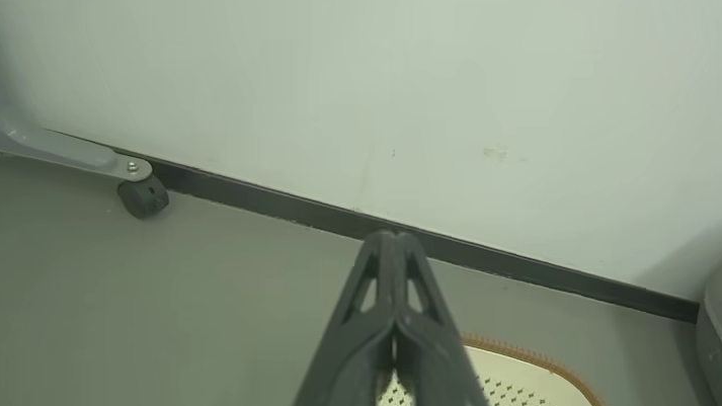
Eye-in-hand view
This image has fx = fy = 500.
### Figure out whether the spot at <95, 74> or the spot at <221, 201> is nearer the camera.
The spot at <95, 74>.

### Figure out whether the spot at <546, 249> or the spot at <303, 68> is nearer the camera.
The spot at <303, 68>.

### How far is the spot at <429, 162> from where the picture was taken? Roughly is fine. Say it as you would aloud.
Sixty-seven centimetres.

### I'd like the distance from the camera to the spot at <339, 161>. Roughly is fine. Say it as you would aloud.
Sixty-nine centimetres.

### Estimate how far the spot at <429, 162> lies from the spot at <221, 201> in the physical scene. Roughly is fine. Say it as you would aloud.
Thirty-two centimetres.

### Report the depth value at the spot at <694, 328>. Roughly is fine. Say it as you would aloud.
Seventy-eight centimetres.

### If I drew a straight line from the spot at <95, 74> to the spot at <339, 161>, how long would it be? Roughly is fine. Say it as you would aloud.
Thirty-three centimetres.

